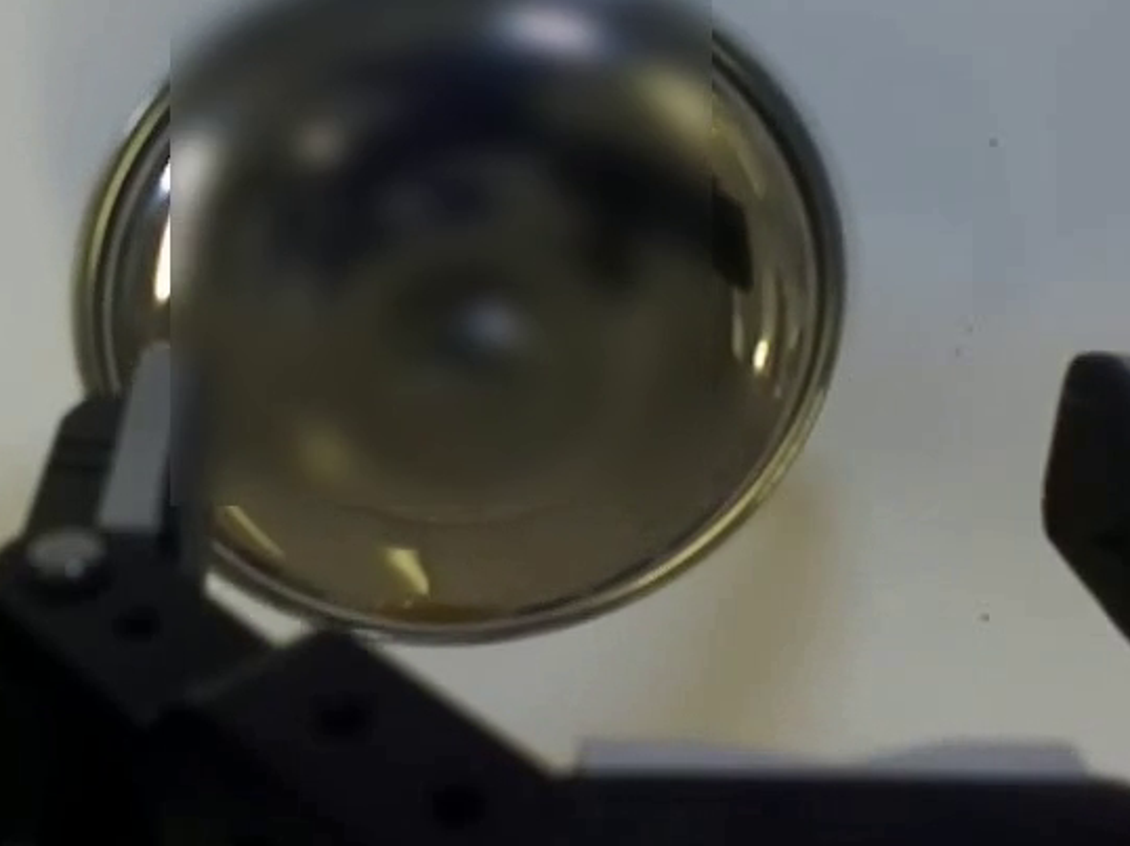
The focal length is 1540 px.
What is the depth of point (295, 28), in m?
0.172
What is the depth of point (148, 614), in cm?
11.0
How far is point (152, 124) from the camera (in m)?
0.178
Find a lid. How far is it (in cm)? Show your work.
Pixel: (496, 297)
Opposite edges: (261, 4), (678, 568)
Apparent size = √((678 - 261)² + (568 - 4)²) = 701 px
True size ≈ 8.6 cm
Distance = focal length · true size / apparent size = 1540 · 8.6 / 701 = 18.9 cm
